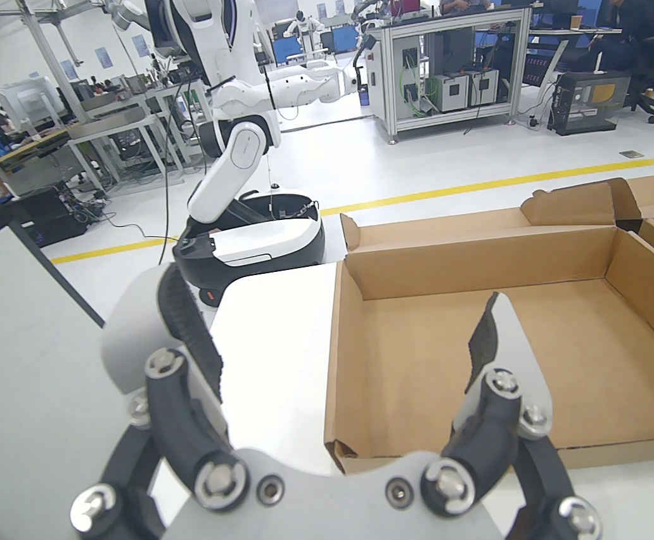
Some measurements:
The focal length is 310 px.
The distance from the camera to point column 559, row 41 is 2.42 metres.
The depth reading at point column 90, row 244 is 2.46 metres.
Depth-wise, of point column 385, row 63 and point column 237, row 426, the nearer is point column 237, row 426.
